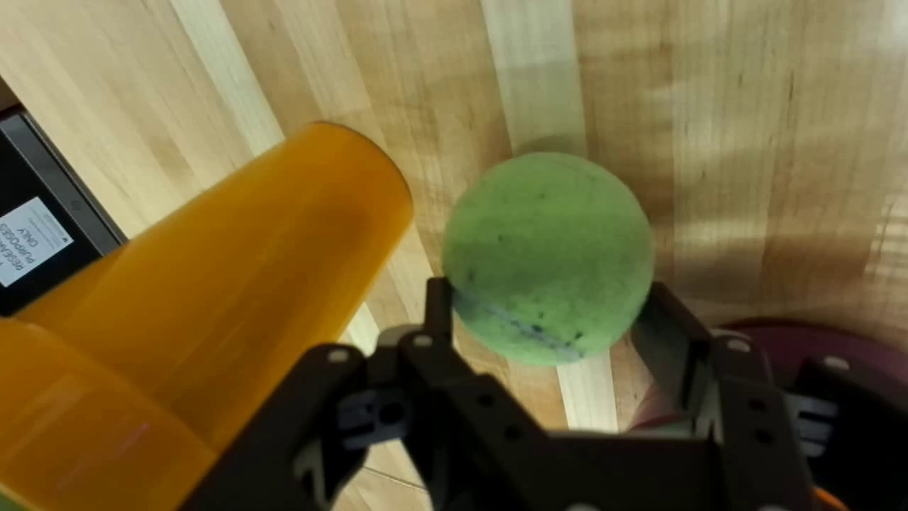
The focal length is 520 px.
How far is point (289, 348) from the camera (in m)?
0.153
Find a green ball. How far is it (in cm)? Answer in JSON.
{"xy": [547, 250], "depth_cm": 13.1}
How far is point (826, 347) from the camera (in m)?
0.162
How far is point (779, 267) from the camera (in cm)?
16.5
